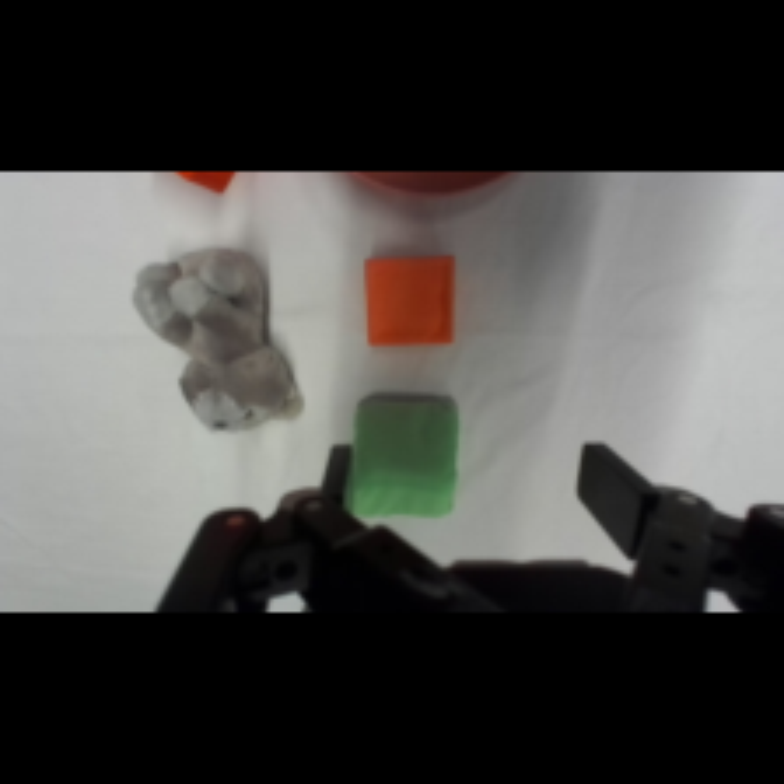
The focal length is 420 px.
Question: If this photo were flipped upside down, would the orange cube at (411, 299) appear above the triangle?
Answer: no

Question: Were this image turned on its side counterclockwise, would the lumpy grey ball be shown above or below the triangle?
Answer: below

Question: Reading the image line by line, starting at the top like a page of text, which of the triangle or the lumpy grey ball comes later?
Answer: the triangle

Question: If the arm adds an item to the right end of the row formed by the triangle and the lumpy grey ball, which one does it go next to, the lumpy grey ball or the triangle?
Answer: the triangle

